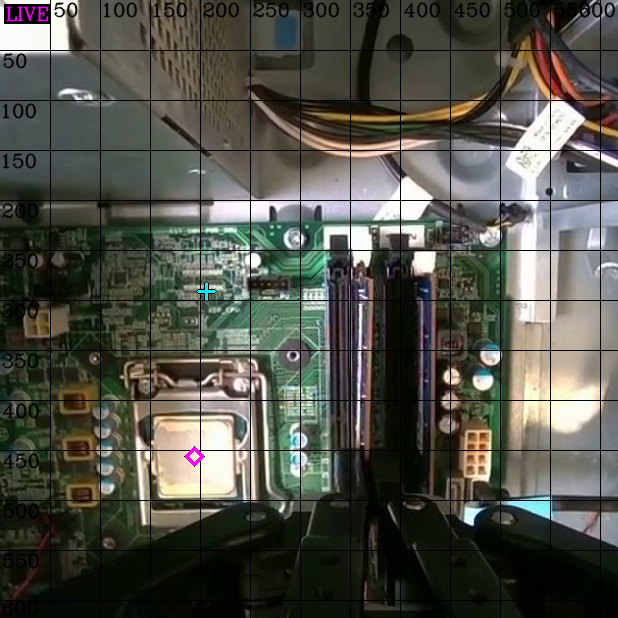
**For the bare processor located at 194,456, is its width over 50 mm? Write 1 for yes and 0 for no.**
0

